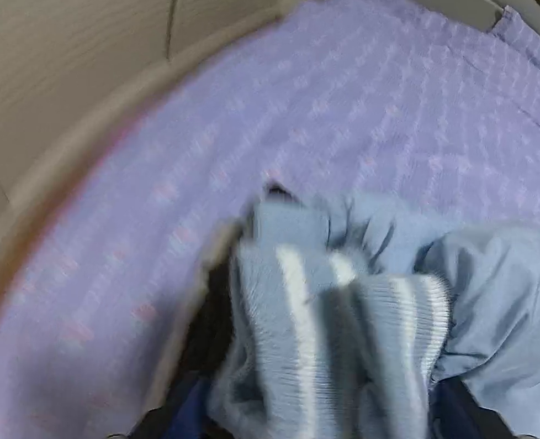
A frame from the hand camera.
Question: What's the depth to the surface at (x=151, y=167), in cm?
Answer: Somewhere near 40 cm.

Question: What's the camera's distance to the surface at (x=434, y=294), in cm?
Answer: Roughly 9 cm from the viewpoint.

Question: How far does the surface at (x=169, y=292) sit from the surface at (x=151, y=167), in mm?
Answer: Just about 166 mm.

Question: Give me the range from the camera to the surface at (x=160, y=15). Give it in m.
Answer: Somewhere near 1.05 m.

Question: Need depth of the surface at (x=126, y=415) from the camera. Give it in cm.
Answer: 24 cm.

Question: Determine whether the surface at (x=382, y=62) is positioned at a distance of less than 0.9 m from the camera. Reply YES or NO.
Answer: YES

